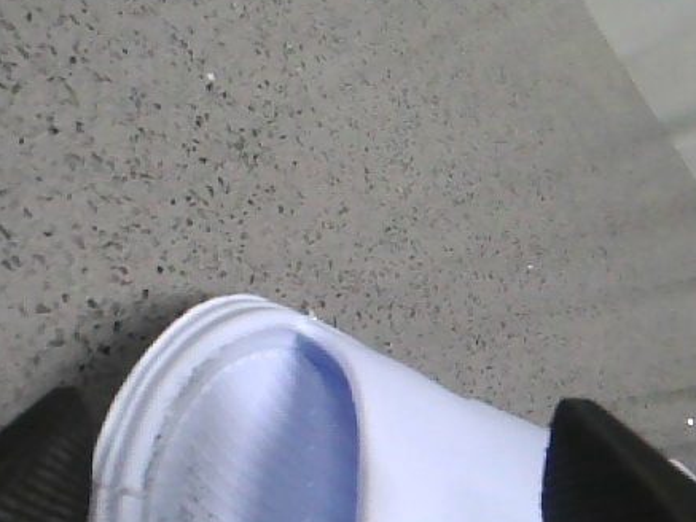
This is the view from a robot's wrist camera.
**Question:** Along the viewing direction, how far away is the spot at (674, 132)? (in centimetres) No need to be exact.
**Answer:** Approximately 70 centimetres.

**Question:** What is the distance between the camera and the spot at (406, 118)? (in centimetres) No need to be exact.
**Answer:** Close to 32 centimetres.

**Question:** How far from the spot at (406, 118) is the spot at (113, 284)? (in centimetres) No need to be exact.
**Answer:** I get 17 centimetres.

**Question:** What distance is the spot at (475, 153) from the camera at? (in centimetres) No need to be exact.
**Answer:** The camera is 36 centimetres from the spot at (475, 153).

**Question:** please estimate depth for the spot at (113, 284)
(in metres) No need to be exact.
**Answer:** Approximately 0.18 metres.

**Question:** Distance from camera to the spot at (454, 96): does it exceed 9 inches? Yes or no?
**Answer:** Yes.

